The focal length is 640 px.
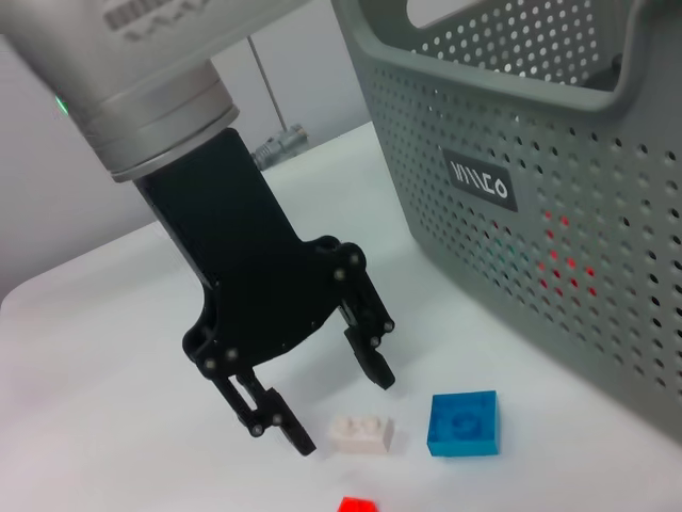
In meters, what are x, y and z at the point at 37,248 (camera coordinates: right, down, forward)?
(-0.311, -0.011, 0.654)

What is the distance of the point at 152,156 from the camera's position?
0.233m

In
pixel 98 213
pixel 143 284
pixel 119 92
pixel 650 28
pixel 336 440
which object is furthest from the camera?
pixel 98 213

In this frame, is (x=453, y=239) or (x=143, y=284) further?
(x=143, y=284)

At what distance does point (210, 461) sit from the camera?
0.354 metres

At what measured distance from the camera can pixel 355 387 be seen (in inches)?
14.33

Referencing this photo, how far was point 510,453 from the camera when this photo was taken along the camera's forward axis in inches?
11.65

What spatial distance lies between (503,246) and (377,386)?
109 millimetres

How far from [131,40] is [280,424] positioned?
18.2 cm

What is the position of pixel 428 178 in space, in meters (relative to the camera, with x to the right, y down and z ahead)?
(0.045, -0.044, 0.355)

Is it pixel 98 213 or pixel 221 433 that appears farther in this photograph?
pixel 98 213

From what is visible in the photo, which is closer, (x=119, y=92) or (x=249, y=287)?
(x=119, y=92)

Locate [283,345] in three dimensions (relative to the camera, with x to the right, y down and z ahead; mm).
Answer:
(-28, 38, 286)

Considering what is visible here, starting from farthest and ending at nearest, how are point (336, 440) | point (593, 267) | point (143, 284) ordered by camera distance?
point (143, 284) → point (336, 440) → point (593, 267)

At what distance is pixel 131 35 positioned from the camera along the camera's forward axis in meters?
0.212

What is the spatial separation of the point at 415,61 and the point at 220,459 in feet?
0.754

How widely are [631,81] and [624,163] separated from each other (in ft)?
0.110

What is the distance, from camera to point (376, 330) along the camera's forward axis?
319mm

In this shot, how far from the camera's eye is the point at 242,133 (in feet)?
2.214

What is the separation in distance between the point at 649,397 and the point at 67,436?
34.0cm

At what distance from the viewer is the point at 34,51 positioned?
21.0cm

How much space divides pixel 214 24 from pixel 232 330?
0.122m

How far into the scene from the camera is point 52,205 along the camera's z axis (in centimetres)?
64.2
